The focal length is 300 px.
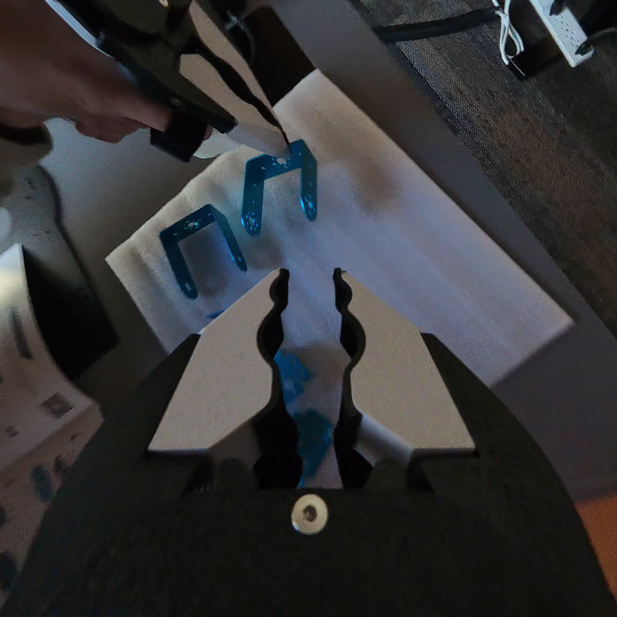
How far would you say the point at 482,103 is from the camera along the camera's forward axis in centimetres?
99.8

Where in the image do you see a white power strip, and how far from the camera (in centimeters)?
(556, 22), 83.7 centimeters

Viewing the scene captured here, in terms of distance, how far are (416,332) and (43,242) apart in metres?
0.406

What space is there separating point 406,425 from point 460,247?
22.0cm

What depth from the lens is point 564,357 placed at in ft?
0.739

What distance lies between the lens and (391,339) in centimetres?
9.2

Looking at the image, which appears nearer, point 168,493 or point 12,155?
point 168,493

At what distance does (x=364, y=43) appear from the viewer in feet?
0.943

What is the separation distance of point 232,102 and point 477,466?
22.4 centimetres

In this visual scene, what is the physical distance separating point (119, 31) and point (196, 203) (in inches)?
6.26

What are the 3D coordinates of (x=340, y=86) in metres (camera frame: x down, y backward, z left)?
(-0.212, -0.287, -0.032)

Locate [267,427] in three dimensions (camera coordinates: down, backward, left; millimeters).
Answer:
(28, -71, 9)

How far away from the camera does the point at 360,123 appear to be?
0.274m

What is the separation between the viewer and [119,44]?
0.142m

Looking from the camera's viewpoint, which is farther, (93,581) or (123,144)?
(123,144)

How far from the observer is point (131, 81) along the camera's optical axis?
0.163m

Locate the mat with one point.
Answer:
[404,242]

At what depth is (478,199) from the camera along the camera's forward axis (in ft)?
0.820

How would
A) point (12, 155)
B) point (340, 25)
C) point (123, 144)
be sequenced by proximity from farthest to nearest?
1. point (123, 144)
2. point (340, 25)
3. point (12, 155)
